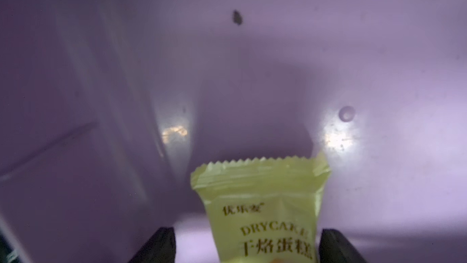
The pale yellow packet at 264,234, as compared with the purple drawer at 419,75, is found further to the left in the image.
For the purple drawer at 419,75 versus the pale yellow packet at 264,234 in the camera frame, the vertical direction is up.
